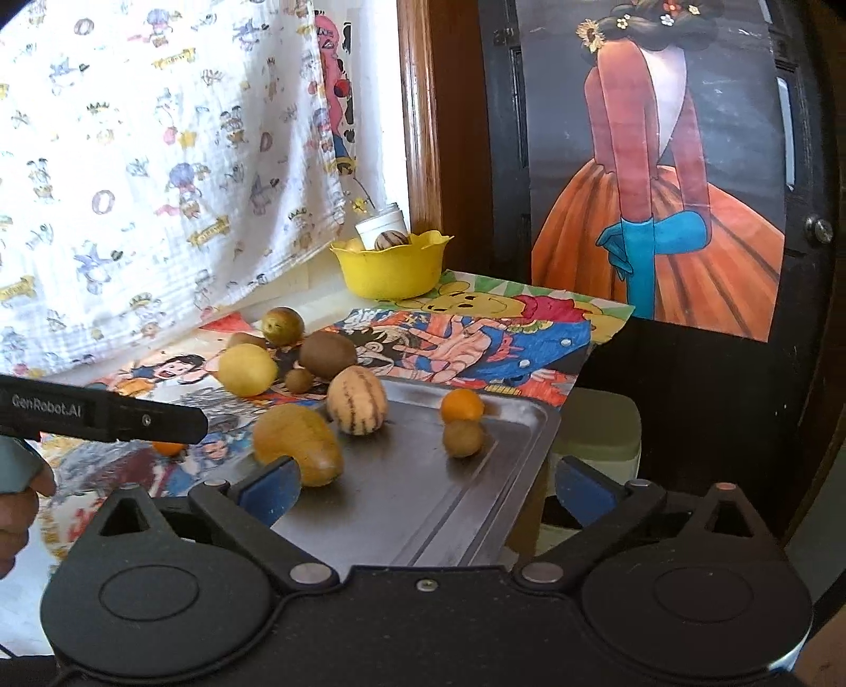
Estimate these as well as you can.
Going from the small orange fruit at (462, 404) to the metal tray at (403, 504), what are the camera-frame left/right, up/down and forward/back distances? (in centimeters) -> left 4.1 cm, down 5.8 cm, back 5.4 cm
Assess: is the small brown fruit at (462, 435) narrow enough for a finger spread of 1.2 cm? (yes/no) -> no
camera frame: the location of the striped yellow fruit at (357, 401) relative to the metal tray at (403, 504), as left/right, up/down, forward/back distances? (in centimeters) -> left 3.8 cm, up 5.9 cm, forward 5.8 cm
